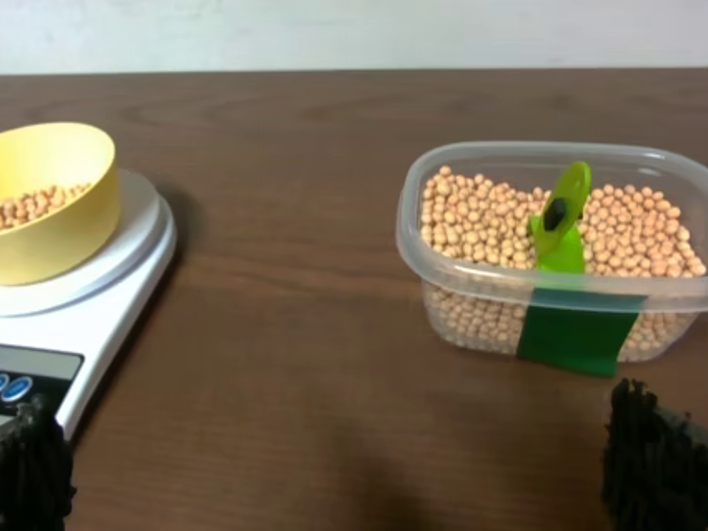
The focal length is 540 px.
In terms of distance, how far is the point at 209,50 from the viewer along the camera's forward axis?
1.937 feet

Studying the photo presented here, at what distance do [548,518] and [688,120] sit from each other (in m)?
0.38

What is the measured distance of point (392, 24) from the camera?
551mm

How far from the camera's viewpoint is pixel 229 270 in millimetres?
348

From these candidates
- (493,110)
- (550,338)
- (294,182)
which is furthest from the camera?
(493,110)

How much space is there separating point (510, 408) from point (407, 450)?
55mm

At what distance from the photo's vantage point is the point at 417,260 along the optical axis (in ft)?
0.81

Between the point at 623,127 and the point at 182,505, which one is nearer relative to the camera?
the point at 182,505

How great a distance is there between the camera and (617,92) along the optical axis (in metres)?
0.50

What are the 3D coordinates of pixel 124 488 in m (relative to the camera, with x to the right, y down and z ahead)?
(-0.105, 0.102, 0.241)

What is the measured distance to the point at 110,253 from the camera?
0.31 metres

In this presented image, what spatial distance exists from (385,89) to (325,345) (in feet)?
1.08

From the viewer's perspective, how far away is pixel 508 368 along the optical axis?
28.0 centimetres

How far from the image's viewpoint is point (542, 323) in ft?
0.84

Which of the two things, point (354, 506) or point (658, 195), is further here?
point (658, 195)

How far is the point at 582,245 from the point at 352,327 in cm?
12.7

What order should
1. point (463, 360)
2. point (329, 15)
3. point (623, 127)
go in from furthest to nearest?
1. point (329, 15)
2. point (623, 127)
3. point (463, 360)

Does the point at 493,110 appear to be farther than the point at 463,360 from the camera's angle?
Yes

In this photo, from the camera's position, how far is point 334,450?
0.25 m

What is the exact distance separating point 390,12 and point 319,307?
36.4 cm

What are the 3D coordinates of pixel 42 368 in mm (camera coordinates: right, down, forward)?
(-160, 53, 269)

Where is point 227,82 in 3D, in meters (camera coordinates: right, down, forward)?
(-0.138, -0.199, 0.579)

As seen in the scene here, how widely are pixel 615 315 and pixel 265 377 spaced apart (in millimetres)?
170
